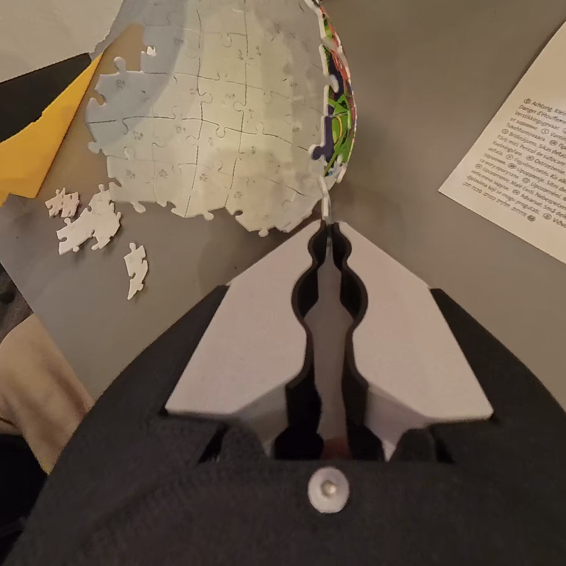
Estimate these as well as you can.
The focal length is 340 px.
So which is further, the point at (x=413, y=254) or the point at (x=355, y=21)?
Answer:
point at (x=355, y=21)
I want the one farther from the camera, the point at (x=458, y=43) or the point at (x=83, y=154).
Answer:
point at (x=83, y=154)
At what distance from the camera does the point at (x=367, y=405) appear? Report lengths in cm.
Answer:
7.1
